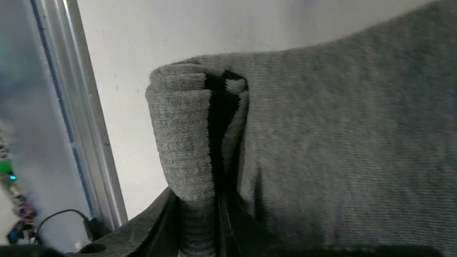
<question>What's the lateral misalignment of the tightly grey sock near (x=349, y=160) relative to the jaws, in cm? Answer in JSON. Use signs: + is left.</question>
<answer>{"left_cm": -5.1}</answer>
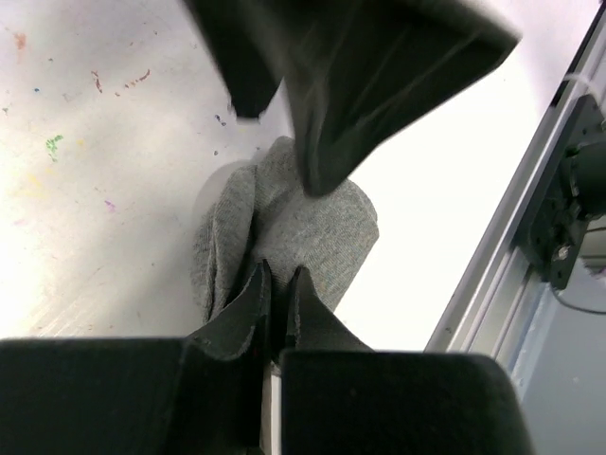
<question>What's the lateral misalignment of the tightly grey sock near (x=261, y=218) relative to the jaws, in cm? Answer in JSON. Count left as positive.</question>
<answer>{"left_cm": 1.1}</answer>
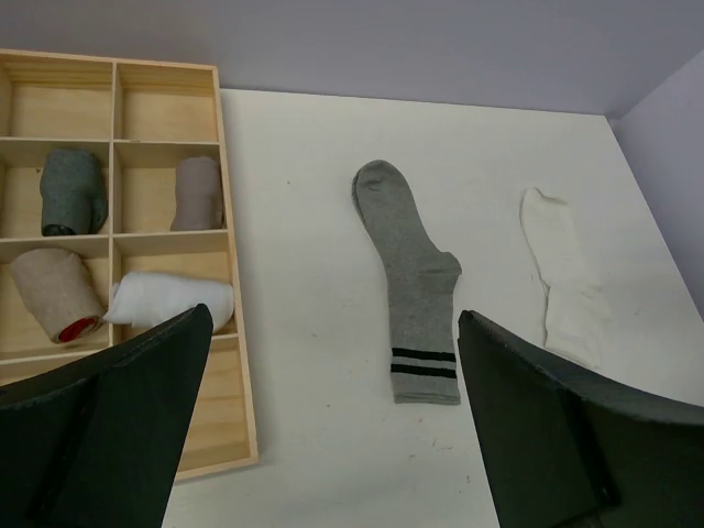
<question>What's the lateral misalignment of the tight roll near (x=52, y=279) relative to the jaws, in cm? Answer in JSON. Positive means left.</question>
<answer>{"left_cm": 25.8}</answer>
